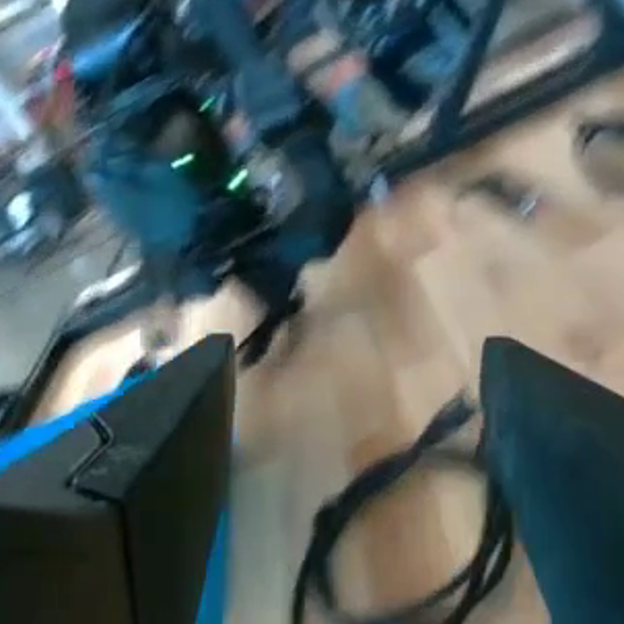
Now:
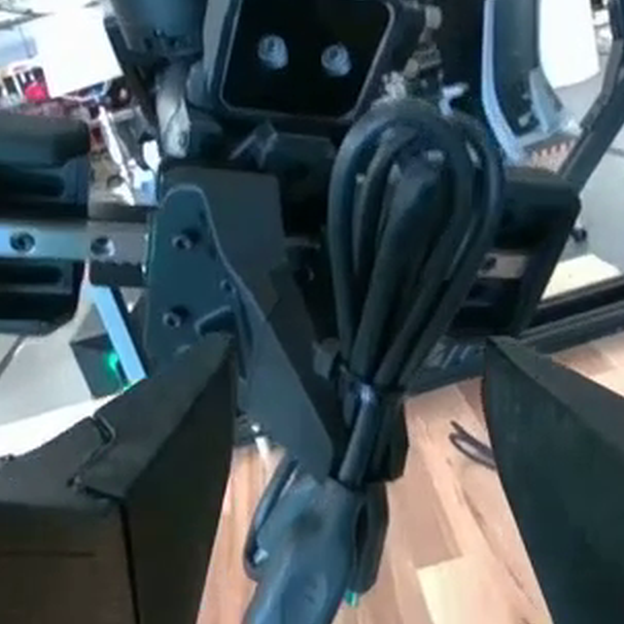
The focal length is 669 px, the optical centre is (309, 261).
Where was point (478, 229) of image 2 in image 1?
moved
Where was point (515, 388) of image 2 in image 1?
on the gripper
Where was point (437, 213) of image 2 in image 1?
moved
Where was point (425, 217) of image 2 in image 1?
moved
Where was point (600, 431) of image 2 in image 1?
on the gripper
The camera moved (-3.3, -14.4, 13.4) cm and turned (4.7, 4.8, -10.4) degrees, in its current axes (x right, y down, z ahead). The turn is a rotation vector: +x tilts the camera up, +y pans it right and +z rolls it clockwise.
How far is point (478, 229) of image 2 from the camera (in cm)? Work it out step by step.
Match in image 1: it moved, so can't triangulate
Depth by eye: about 11.1 cm
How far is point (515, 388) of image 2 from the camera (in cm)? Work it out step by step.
Match in image 1: it moves with the camera, so can't triangulate
Depth by eye: about 9.3 cm
